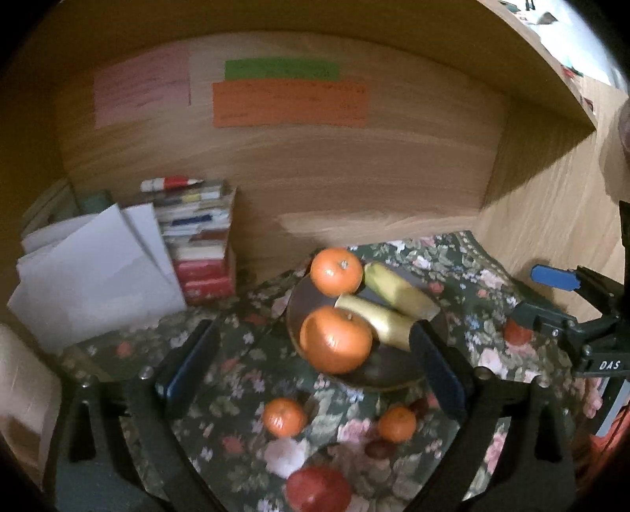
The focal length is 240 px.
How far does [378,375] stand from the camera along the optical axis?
0.708 ft

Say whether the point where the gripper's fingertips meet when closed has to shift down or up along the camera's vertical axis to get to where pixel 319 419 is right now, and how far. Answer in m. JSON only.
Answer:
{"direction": "down", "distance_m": 0.117}

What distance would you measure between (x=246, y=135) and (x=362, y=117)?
0.16 m

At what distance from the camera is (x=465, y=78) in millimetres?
264

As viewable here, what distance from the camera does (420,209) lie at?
413 mm

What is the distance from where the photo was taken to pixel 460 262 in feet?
1.33

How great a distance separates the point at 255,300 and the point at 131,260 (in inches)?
6.20

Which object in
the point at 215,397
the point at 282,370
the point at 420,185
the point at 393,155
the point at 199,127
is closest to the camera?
the point at 215,397

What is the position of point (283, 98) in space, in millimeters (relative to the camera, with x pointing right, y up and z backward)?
(-39, 194, -255)

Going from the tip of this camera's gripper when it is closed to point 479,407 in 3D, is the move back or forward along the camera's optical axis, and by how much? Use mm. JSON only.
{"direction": "back", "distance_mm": 83}

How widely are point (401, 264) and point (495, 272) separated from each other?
7.96 inches

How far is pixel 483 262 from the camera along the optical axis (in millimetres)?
397

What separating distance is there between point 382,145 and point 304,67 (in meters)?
0.16

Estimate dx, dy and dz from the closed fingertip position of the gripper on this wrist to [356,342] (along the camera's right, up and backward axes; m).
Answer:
(0.036, -0.040, -0.065)

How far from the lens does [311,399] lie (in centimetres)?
20.2

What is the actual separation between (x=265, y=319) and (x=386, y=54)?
0.38 meters

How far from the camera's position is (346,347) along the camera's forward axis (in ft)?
0.63

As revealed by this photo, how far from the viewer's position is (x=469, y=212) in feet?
1.47

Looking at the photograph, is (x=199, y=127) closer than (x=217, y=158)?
Yes

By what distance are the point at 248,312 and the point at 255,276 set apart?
0.09m

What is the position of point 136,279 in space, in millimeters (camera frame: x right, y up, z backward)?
(-187, -26, -202)

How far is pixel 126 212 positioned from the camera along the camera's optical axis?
0.17 metres

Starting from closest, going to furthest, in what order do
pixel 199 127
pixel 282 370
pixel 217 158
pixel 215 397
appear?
1. pixel 215 397
2. pixel 282 370
3. pixel 199 127
4. pixel 217 158

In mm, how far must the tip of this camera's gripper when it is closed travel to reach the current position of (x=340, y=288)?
150

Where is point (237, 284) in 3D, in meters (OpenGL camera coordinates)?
(-0.109, -0.041, -0.326)
